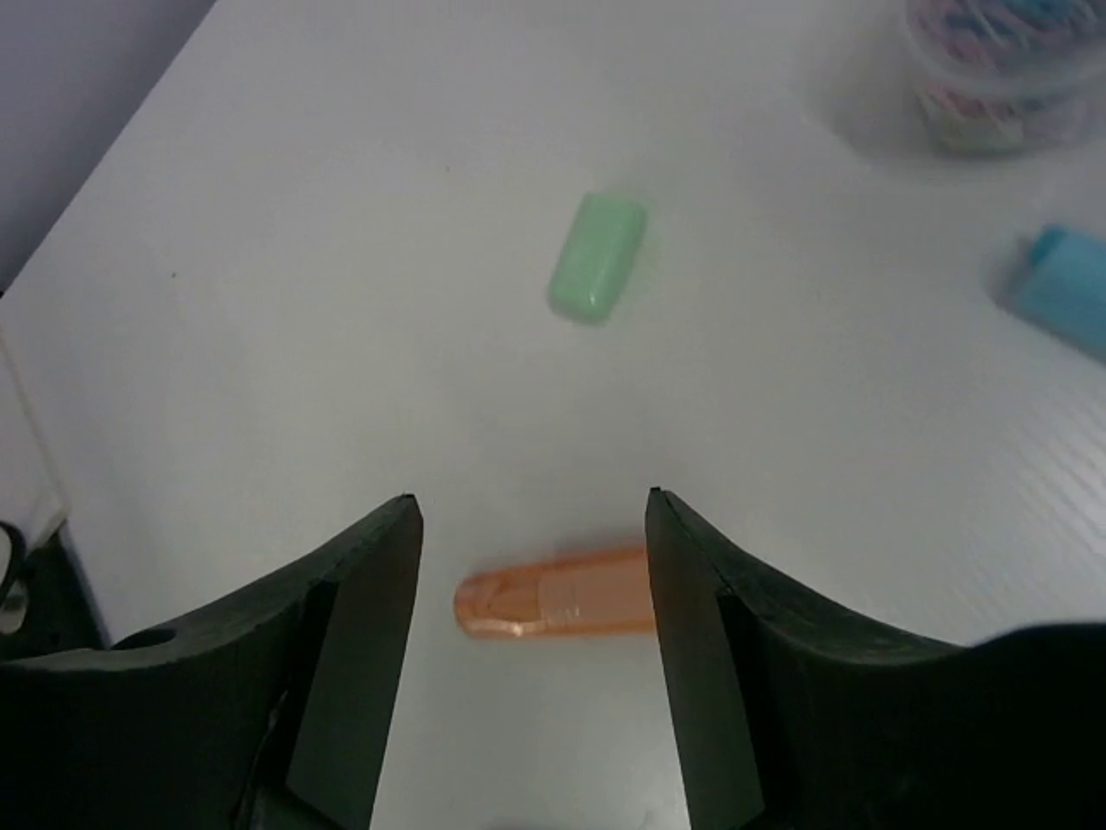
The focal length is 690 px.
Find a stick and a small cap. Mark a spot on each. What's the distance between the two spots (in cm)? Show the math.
Stick: at (553, 597), depth ≈ 22.4 cm
Small cap: at (600, 255), depth ≈ 23.8 cm
Offset across the image ≈ 11.7 cm
Depth offset = 23.8 − 22.4 = 1.4 cm
Distance = √(offset across the image² + depth offset²) = √(11.7² + 1.4²) = 11.8 cm
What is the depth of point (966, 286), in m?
0.195
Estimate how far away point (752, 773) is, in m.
0.073
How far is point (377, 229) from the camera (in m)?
0.291
